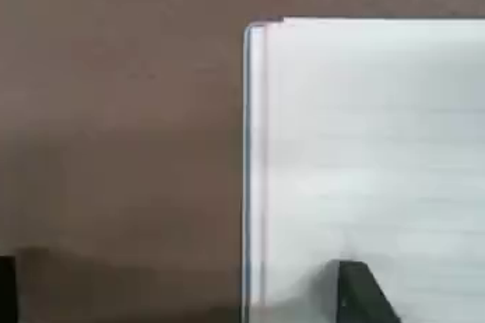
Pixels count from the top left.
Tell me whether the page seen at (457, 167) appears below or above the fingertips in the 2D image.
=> Above.
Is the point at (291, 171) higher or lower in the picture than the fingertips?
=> Higher.
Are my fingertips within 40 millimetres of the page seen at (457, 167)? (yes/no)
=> No.
